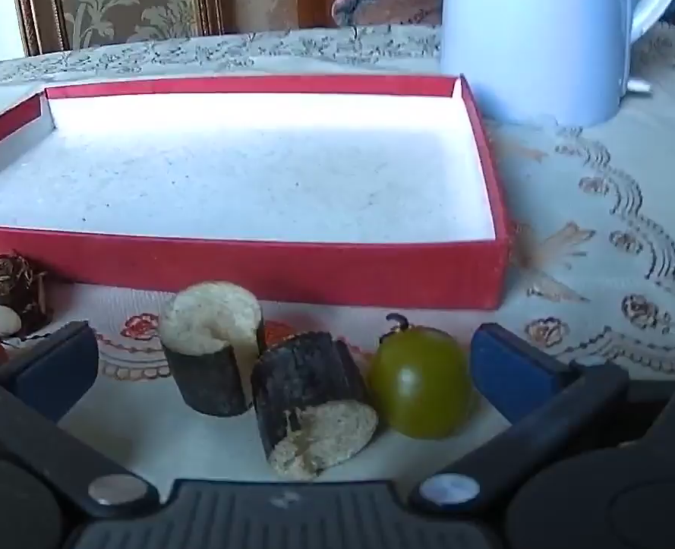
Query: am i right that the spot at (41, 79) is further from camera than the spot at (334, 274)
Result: yes
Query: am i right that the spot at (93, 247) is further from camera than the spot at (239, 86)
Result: no
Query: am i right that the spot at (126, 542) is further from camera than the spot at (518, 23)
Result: no
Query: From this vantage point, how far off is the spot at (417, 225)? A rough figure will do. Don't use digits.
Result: two hundred seventy-six millimetres
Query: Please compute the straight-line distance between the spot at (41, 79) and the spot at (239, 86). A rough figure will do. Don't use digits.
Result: three hundred thirty-five millimetres
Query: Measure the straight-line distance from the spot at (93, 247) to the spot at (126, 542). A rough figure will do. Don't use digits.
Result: two hundred one millimetres
